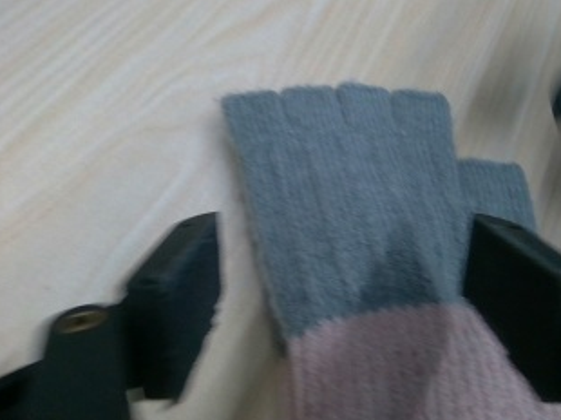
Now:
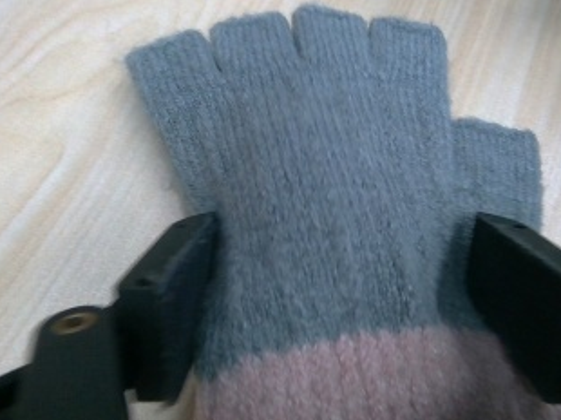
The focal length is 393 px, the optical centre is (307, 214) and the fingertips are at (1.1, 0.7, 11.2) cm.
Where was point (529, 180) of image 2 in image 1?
[520, 196]
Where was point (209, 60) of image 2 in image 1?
[282, 114]
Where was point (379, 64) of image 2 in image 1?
[400, 124]
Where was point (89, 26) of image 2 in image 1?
[198, 78]
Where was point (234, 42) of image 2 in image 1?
[299, 104]
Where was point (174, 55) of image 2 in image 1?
[258, 105]
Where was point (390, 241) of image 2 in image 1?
[412, 246]
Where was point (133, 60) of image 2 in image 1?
[227, 102]
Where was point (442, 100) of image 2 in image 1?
[448, 147]
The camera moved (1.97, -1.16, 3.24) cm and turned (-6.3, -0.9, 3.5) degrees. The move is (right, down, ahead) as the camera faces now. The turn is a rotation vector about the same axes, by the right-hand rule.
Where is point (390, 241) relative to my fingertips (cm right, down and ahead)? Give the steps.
In image 1: (412, 246)
Lens distortion: small
Corrected for the turn = (412, 246) rotated by (6.3, 0.9, -3.5) degrees = (419, 196)
Parallax in y = 196 - 241 = -45 px
Pixels from centre = 196 - 214 = -18 px
Depth = (focal length × move down - pixels from centre × move ahead) / parallax = (393 × (-1.16) - (-18) × 3.24) / (-45) = (-455.88 - (-58.32)) / (-45) = -397.56 / (-45) = 8.8 cm
Right of the camera = (x - centre x) × depth / focal length = (390 - 307) × 8.8 / 393 = 1.9 cm
Down from the camera = (y - centre y) × depth / focal length = (241 - 214) × 8.8 / 393 = 0.6 cm
From the fingertips = (right, down, depth) - fingertips = (1.9, 0.6, 8.8) - (1.1, 0.7, 11.2) = (0.8, -0.1, -2.4) cm
If I closed now, would that point be between the fingertips? yes
